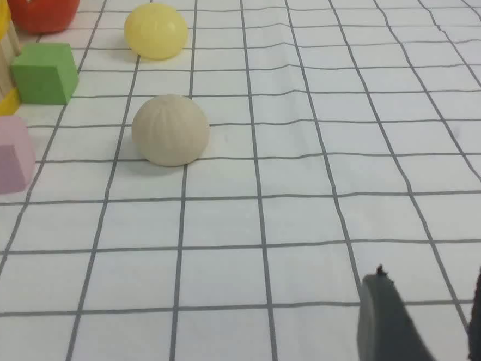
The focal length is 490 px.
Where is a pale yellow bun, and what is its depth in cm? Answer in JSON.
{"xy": [156, 30], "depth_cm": 41.8}
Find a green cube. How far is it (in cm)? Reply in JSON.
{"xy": [44, 73], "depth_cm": 36.8}
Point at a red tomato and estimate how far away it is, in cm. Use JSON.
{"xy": [40, 5], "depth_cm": 43.9}
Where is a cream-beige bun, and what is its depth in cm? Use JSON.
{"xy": [171, 130], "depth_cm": 31.3}
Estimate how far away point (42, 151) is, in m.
0.345
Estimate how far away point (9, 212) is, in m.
0.301
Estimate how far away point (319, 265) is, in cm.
27.1
